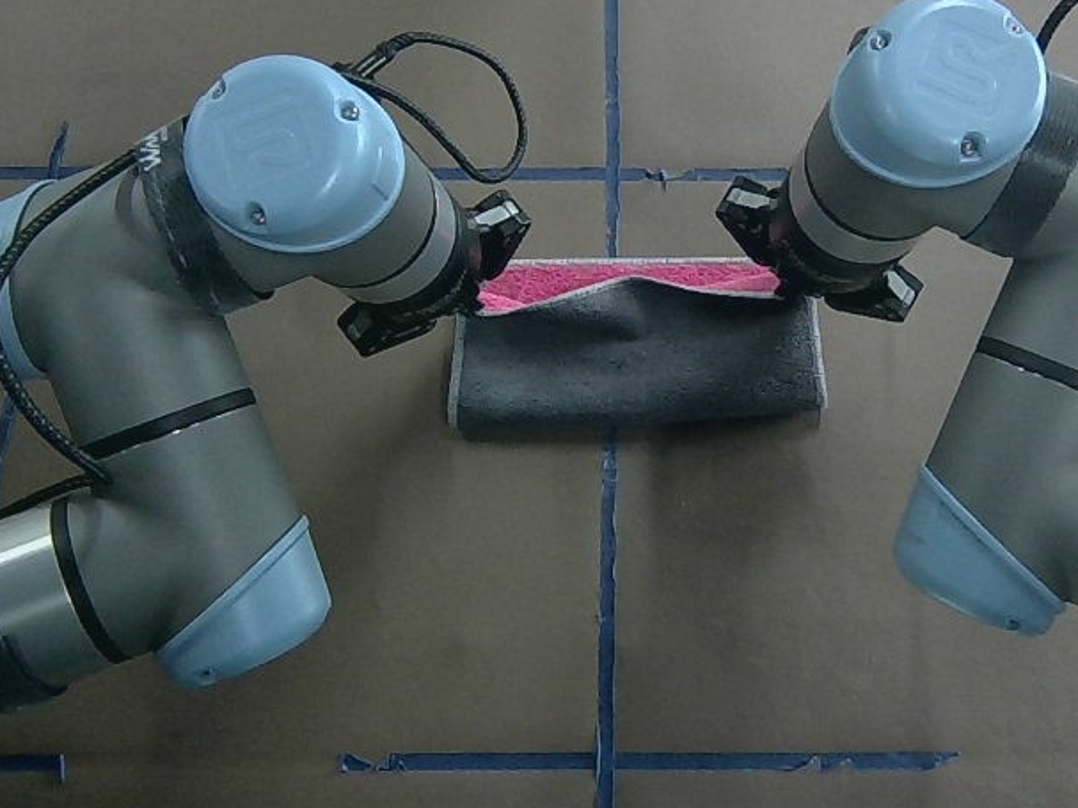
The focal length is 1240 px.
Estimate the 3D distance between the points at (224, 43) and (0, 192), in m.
0.19
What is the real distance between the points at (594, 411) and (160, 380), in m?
0.36
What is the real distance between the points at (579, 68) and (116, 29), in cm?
35.1
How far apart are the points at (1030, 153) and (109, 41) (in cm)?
72.0
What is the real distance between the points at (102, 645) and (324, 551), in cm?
29.3
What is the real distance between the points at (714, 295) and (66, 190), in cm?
43.6
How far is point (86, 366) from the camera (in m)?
0.51
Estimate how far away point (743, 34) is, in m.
0.94
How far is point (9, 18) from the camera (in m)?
0.94
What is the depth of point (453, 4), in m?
0.95
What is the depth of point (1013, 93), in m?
0.48
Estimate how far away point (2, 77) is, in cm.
92.6
